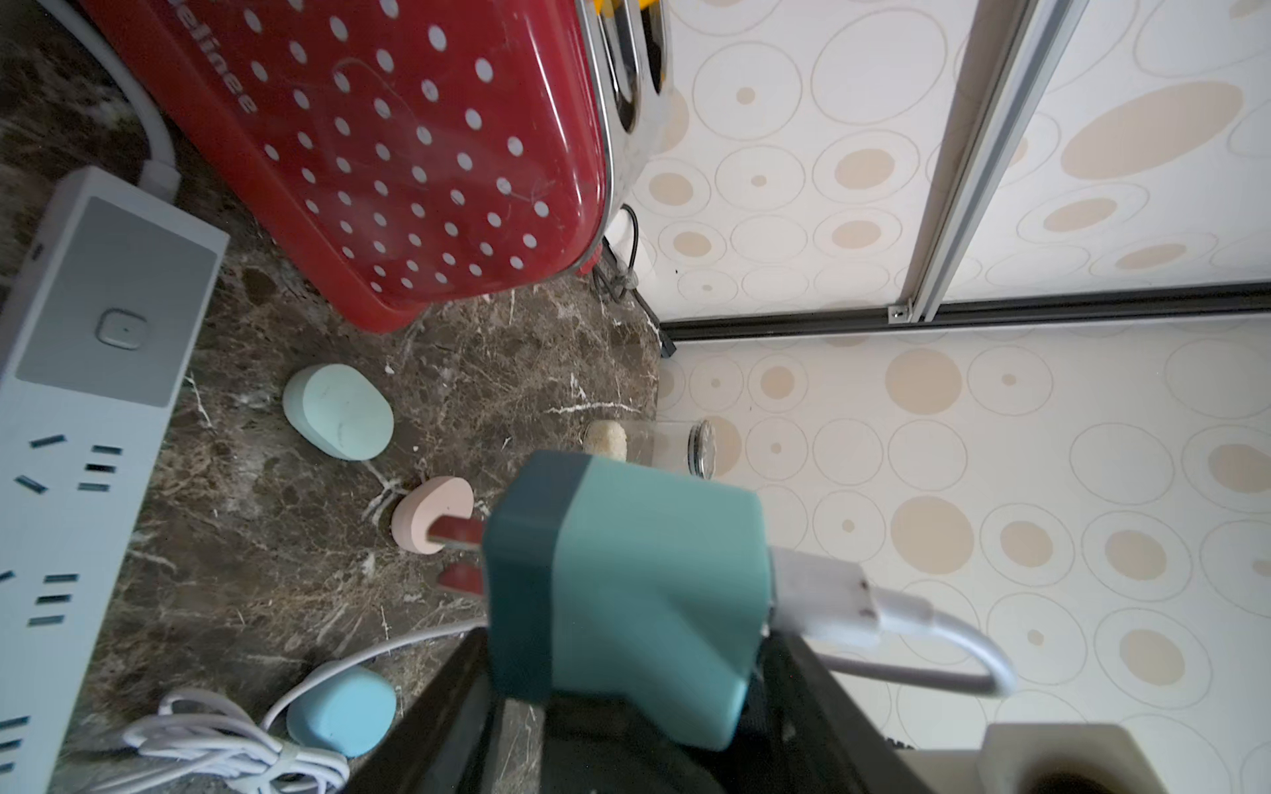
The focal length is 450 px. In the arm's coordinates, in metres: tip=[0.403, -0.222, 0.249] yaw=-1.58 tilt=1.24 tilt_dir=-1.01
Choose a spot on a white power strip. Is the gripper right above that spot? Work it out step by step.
White power strip: at (112, 290)
Where the gripper would land: (138, 551)
Offset right in the picture ≈ -0.013 m
Offset up in the picture ≈ 0.092 m
Picture right, in the arm's axes = (cos(yaw), sin(yaw)) = (cos(-1.58), sin(-1.58)) = (-0.009, -1.000)
Picture up, in the arm's axes = (-sin(yaw), cos(yaw)) = (1.000, -0.009)
Move = offset right × picture right + offset up × picture up = -0.013 × (-0.009, -1.000) + 0.092 × (1.000, -0.009) = (0.092, 0.012) m
New position = tip + move = (0.403, -0.222) + (0.092, 0.012) = (0.495, -0.210) m
Distance to move = √(0.092² + 0.012²) = 0.093 m
Lined up (within 0.02 m)? 0.093 ≥ 0.02, so no
